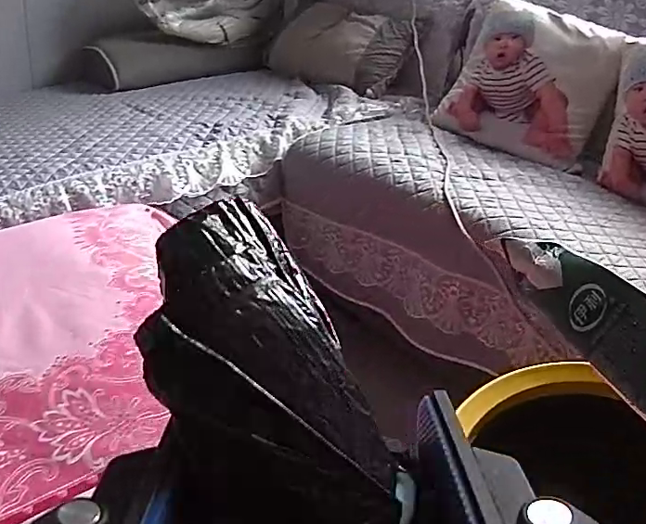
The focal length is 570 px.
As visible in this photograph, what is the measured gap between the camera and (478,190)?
100.9cm

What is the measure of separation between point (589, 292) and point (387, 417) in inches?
37.87

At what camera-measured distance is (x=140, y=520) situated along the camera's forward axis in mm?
76

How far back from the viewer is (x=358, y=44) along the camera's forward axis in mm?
1599

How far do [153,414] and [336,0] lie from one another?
1.759m

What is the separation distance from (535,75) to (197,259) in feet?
4.178

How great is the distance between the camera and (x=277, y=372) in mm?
98

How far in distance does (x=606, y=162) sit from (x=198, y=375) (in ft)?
3.998

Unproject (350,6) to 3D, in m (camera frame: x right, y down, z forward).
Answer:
(0.091, -0.836, 1.734)

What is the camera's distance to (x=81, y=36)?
176.6cm

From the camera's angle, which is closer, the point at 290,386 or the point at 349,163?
the point at 290,386

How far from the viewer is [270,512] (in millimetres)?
94

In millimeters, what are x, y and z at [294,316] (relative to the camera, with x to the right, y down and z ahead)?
(-5, 10, 106)

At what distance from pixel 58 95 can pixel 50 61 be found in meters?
0.199

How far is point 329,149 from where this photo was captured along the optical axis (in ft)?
3.890

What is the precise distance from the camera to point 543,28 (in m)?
1.212

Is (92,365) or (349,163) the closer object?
(92,365)

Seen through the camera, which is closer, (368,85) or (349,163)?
(349,163)

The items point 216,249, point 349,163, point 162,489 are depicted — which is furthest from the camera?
point 349,163

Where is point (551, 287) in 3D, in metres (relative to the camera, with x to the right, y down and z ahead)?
(0.089, 0.010, 0.210)

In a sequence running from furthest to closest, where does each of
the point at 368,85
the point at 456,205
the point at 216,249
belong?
the point at 368,85, the point at 456,205, the point at 216,249

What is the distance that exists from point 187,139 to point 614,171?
93.0cm

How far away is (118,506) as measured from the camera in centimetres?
7.9
